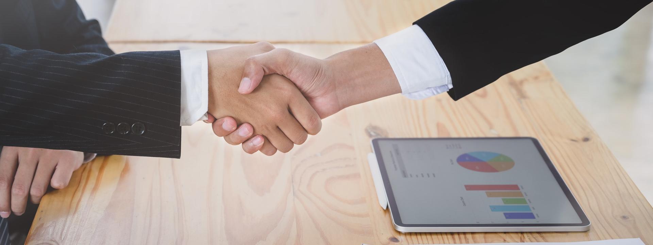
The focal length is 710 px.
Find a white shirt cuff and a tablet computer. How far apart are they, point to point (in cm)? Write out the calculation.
White shirt cuff: at (415, 63), depth ≈ 86.9 cm
Tablet computer: at (475, 186), depth ≈ 77.5 cm
Gap in the image plane ≈ 15.1 cm
Depth gap = 86.9 − 77.5 = 9.4 cm
Straight-line distance = √(gap in the image plane² + depth gap²) = √(15.1² + 9.4²) = 17.8 cm
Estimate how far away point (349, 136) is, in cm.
87.1
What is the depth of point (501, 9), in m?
0.83
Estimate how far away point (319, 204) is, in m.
0.76
